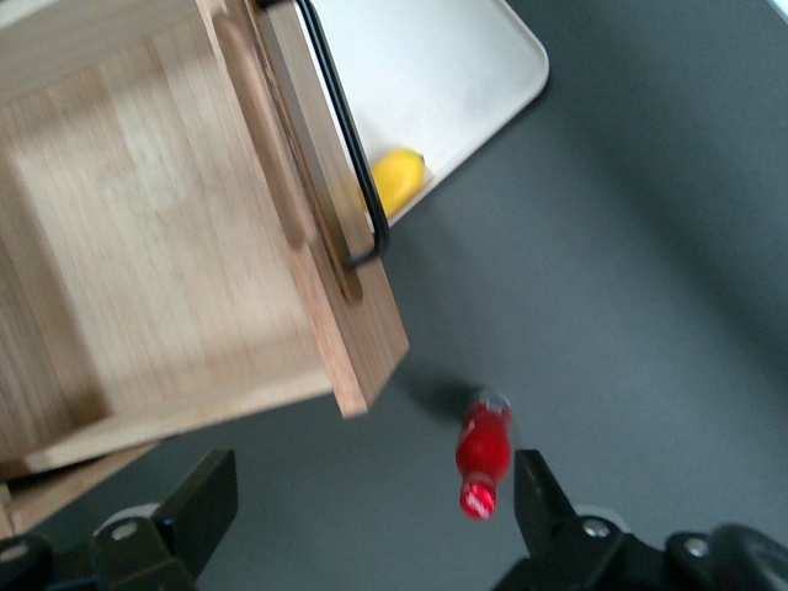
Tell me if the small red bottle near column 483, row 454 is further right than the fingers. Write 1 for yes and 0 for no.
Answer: 1
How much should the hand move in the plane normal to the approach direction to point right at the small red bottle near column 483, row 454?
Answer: right by 82 mm, then down by 121 mm
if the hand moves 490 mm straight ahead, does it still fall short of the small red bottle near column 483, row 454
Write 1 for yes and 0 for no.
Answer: 0
